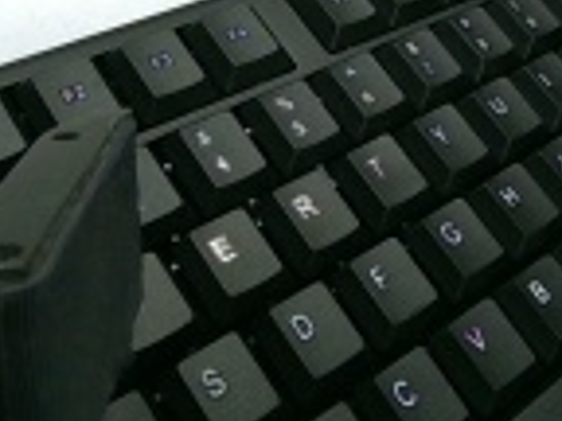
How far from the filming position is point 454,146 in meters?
0.178

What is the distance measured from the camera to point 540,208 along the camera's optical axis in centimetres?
17.8

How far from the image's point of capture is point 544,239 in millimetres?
179

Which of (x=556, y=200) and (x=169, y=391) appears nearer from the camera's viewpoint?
(x=169, y=391)

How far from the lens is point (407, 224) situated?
0.172m

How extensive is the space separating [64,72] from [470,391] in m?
0.095

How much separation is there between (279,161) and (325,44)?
3.4cm

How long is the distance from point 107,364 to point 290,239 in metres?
0.071

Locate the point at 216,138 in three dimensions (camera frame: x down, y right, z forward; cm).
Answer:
(-1.4, -1.2, 16.2)

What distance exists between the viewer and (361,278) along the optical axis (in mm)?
157

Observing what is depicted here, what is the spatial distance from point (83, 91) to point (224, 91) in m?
0.029

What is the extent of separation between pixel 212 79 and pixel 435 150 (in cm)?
4.8

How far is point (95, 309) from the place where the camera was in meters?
0.086

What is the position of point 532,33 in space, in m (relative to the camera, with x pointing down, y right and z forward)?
(-0.044, 0.062, 0.203)

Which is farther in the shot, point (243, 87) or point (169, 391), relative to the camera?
point (243, 87)

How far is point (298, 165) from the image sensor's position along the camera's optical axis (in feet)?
0.550

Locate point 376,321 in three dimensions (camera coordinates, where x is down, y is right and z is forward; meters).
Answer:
(0.020, 0.017, 0.156)

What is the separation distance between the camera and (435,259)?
0.166m

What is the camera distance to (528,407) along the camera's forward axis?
0.157 meters
